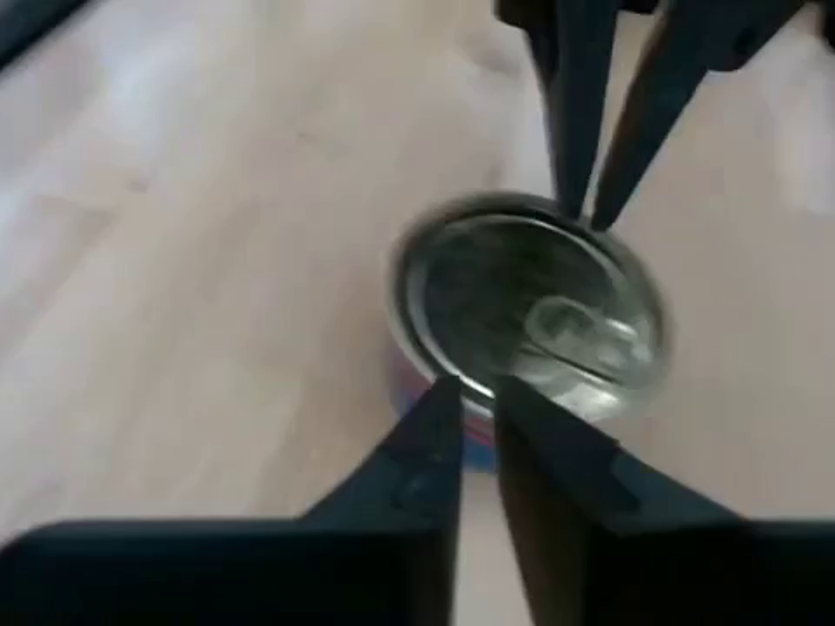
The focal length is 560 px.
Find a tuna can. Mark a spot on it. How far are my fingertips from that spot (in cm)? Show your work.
Where the fingertips would meet: at (473, 408), depth ≈ 10.9 cm
Tuna can: at (524, 294), depth ≈ 15.6 cm
Forward = object depth - fingertip depth = 15.6 - 10.9 = 4.7 cm
Right of the fingertips ≈ 1.9 cm
Down from the fingertips ≈ -2.4 cm
Total distance = √(forward² + right² + down²) = √(4.7² + 1.9² + (-2.4)²) = 5.6 cm
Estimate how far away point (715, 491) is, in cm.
18.5
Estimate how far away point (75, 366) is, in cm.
18.0
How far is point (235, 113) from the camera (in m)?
0.259
